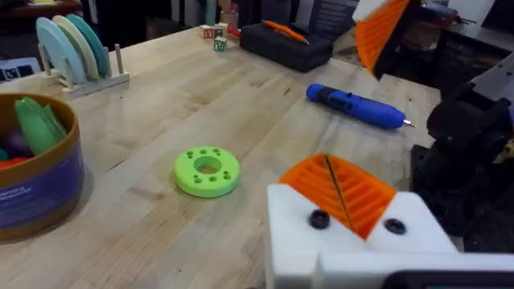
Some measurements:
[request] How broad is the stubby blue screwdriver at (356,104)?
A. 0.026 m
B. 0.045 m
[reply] B. 0.045 m
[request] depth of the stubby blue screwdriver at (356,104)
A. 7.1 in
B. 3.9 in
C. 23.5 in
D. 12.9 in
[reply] C. 23.5 in
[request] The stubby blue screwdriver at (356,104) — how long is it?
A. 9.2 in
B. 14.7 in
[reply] A. 9.2 in
